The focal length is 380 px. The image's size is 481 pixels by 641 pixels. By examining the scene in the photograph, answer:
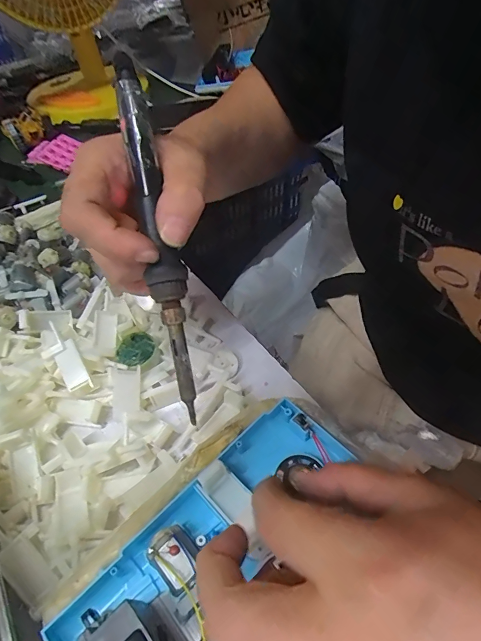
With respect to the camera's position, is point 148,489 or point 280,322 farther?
point 280,322

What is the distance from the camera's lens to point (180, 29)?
852 millimetres

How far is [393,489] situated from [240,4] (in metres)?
0.773

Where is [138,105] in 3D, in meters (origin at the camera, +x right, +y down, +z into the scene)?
(-0.052, -0.110, 0.196)

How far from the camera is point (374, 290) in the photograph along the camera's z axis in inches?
17.10

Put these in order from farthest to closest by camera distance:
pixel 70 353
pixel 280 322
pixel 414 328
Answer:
1. pixel 280 322
2. pixel 414 328
3. pixel 70 353

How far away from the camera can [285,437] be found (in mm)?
231

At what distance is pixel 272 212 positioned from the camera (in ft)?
3.797

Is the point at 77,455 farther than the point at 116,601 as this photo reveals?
Yes

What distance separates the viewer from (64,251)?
36.9 centimetres

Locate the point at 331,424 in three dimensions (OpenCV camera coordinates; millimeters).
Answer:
(54, 63, 231)

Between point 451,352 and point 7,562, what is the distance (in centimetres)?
41.7

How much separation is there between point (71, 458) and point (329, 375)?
24.2 centimetres

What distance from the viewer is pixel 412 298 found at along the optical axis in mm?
426

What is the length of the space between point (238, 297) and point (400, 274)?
349 mm

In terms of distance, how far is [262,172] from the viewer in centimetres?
36.5

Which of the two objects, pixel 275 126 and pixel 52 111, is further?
pixel 52 111

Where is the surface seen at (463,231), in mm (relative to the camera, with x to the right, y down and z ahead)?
(98, -39, 169)

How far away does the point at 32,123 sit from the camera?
567 millimetres

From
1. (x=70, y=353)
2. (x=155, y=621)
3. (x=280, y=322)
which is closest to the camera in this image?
(x=155, y=621)

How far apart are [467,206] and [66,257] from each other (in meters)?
0.327

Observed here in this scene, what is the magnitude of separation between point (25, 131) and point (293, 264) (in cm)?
50.0

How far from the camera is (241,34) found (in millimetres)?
659
